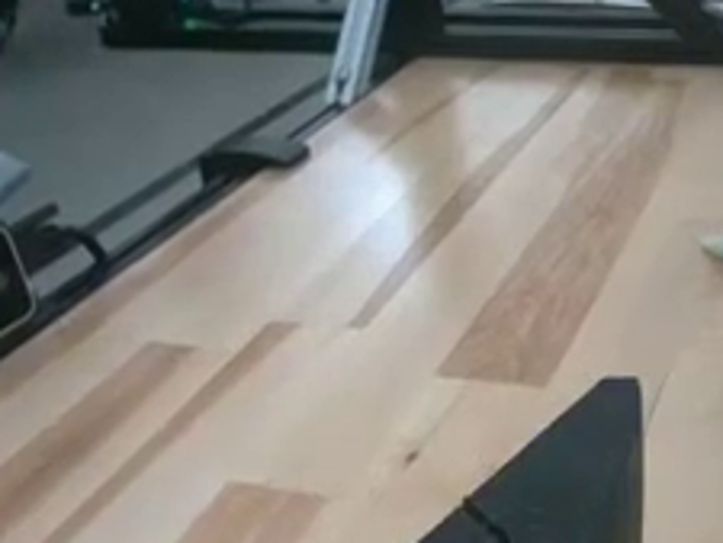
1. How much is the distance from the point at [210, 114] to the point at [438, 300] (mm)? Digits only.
332
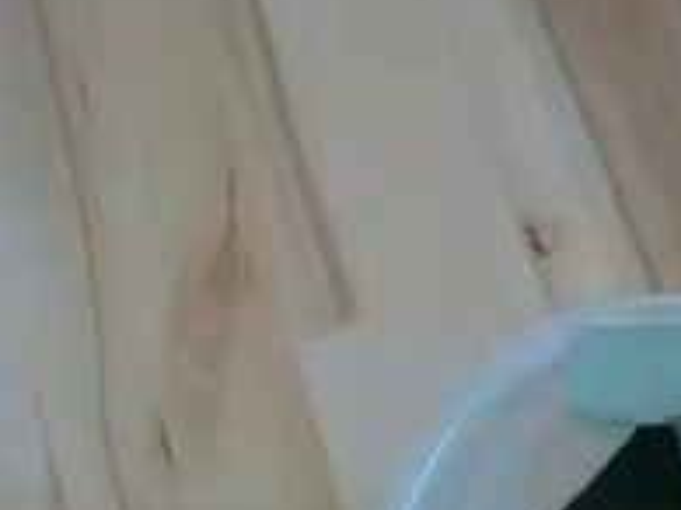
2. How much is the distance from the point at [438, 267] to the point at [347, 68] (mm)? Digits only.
65
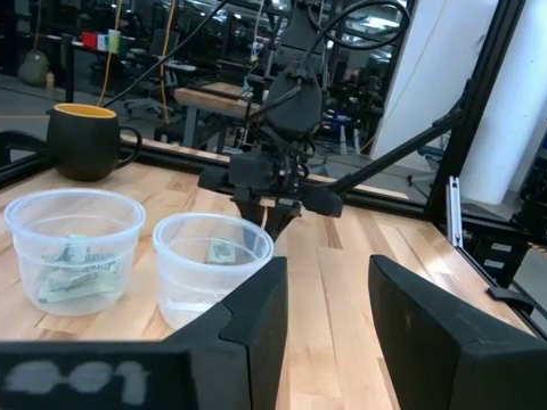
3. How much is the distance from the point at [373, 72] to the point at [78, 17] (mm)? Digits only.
3022
